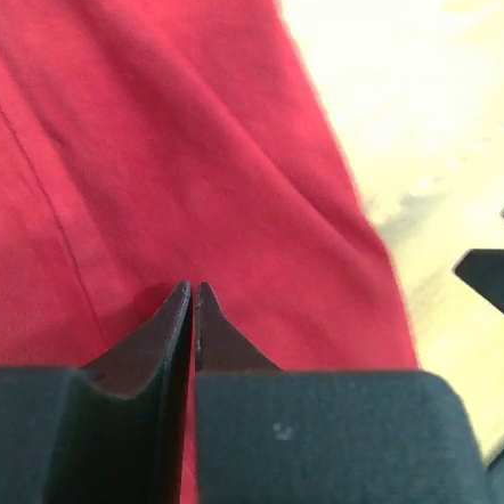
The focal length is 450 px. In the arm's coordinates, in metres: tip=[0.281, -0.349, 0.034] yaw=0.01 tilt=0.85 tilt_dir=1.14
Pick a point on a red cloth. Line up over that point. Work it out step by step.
Red cloth: pixel (80, 133)
Spot straight below the gripper: (181, 285)
Gap right in the image ≈ -0.033 m
Gap up in the image ≈ 0.051 m
Image right, in the arm's axes = (cos(yaw), sin(yaw)) = (cos(0.01), sin(0.01)) = (1.000, 0.010)
Image up, in the arm's axes = (-sin(yaw), cos(yaw)) = (-0.010, 1.000)
Move = gap right × image right + gap up × image up = -0.033 × (1.000, 0.010) + 0.051 × (-0.010, 1.000) = (-0.034, 0.051) m
Target = tip + move = (0.281, -0.349) + (-0.034, 0.051) = (0.247, -0.298) m
Length of the move = √((-0.034)² + 0.051²) = 0.061 m
Lined up before moving (within 0.02 m)? 0.061 ≥ 0.02, so no
